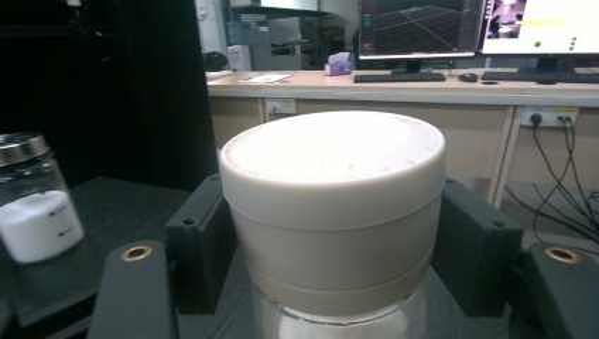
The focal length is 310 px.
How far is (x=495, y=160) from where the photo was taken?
52.07 inches

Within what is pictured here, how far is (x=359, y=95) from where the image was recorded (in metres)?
1.442

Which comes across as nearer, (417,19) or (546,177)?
(546,177)

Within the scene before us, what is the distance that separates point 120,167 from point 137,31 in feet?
2.248

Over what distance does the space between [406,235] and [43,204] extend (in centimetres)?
28.8

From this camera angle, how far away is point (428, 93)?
1307 mm

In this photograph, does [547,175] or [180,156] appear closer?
[547,175]

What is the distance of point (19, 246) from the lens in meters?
0.246

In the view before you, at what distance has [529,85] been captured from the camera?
1.197 metres

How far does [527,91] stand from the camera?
117.1 cm

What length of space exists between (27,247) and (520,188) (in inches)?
72.13

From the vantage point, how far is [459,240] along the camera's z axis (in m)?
0.079

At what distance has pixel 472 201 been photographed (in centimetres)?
8.2

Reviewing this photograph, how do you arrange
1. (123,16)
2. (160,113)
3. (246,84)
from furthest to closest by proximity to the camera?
(246,84) → (160,113) → (123,16)

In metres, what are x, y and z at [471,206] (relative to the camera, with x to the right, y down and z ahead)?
(0.044, 0.010, 0.079)

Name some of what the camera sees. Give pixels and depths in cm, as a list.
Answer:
- desk (394, 85): 139.9 cm
- lid (332, 205): 6.0 cm
- jar (33, 202): 23.8 cm

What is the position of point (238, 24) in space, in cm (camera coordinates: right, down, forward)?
(-94.7, -224.5, 474.7)

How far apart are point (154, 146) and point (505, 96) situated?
1569 mm
